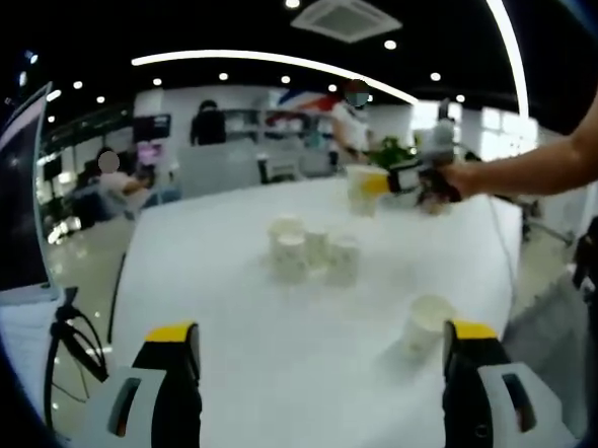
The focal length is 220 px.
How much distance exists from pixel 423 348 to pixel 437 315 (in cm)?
4.8

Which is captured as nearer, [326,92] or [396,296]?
[396,296]

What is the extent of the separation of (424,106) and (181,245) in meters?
6.28

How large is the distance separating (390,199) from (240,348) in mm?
964

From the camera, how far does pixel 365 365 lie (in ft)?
0.78

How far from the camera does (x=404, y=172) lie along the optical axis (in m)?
0.31

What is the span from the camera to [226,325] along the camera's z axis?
1.003 ft

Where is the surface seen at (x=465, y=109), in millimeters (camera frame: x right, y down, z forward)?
(4098, -2958, 3648)

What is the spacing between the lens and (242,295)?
37.8 cm

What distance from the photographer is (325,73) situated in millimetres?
5216

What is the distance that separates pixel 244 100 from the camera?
14.982 ft

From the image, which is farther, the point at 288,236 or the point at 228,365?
the point at 288,236

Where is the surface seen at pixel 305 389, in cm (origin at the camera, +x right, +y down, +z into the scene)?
(0.4, 20.3, 20.9)

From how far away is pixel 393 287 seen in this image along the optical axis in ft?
1.29

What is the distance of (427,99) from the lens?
4345 millimetres

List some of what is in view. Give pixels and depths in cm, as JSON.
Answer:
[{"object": "white table", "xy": [272, 328], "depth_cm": 30.6}, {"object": "lone cup", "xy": [426, 325], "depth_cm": 20.4}]

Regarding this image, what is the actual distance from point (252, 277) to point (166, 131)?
292.0 centimetres

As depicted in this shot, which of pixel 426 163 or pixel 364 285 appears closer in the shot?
pixel 426 163
